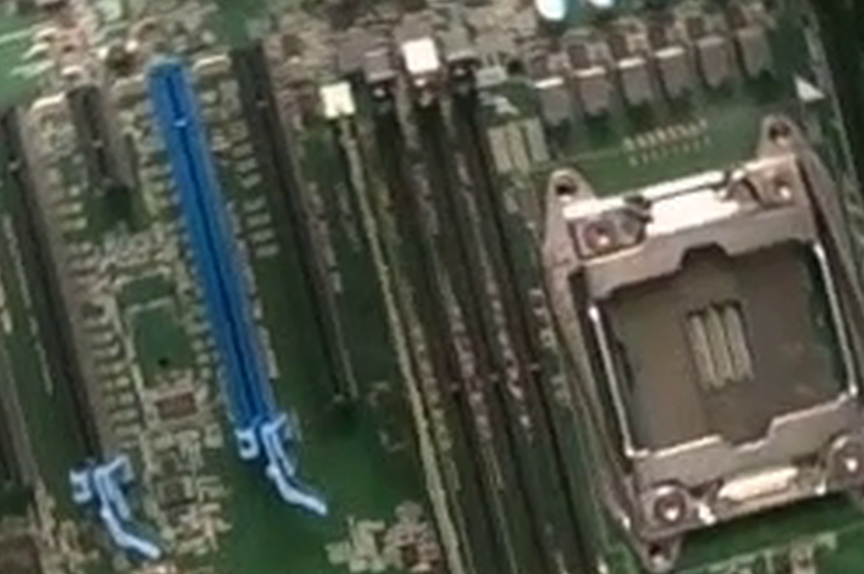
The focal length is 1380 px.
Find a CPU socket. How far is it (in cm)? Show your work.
Position in the image: (711, 313)
Edges: (681, 181), (771, 508)
Apparent span = sqrt((771 - 681)^2 + (508 - 181)^2) = 339 px
Real span ≈ 8.5 cm
Depth = focal length * real span / apparent span = 1380 * 8.5 / 339 = 34.6 cm
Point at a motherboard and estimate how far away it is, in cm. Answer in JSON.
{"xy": [330, 288], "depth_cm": 34.6}
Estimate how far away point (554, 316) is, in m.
0.344
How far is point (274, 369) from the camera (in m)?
0.345
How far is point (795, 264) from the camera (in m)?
0.349
